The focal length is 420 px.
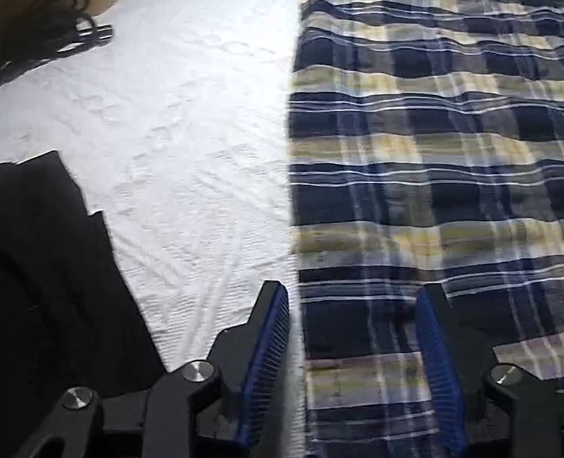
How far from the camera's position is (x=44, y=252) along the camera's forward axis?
128 millimetres

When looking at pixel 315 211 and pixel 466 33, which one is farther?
pixel 466 33

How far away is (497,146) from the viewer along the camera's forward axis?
5.70 inches

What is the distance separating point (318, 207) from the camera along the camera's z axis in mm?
135

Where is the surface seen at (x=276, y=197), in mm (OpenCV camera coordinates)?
(-2, -12, 152)

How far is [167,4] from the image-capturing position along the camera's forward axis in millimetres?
245

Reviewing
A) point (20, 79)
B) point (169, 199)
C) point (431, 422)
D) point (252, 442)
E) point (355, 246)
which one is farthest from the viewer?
point (20, 79)

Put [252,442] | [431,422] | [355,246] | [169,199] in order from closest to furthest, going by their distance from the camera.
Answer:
[252,442]
[431,422]
[355,246]
[169,199]

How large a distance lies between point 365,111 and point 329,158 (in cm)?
3.0

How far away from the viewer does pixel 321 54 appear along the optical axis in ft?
0.589

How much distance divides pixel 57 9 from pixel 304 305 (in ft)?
0.803

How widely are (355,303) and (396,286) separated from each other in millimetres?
14

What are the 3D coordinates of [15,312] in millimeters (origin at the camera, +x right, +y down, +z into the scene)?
(-88, 29, 112)

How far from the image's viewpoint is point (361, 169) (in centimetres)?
14.3

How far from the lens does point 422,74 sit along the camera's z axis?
17.0cm

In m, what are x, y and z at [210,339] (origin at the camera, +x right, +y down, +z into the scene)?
(-0.023, 0.034, 0.124)

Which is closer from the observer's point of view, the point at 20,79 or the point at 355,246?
the point at 355,246

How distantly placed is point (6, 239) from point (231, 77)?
0.422 feet

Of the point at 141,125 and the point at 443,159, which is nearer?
the point at 443,159

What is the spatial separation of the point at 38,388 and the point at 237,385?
0.235ft

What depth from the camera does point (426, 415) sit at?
9.9cm

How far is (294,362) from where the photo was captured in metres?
0.118

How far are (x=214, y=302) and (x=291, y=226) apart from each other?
38mm
